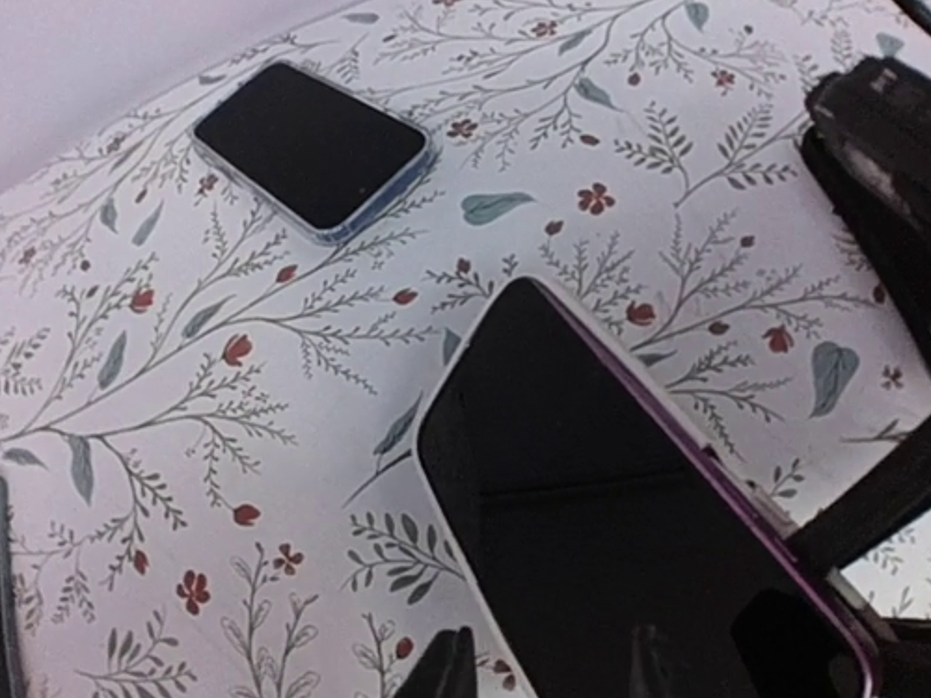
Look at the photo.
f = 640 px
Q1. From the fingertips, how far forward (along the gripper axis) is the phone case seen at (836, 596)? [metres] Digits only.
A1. 0.01

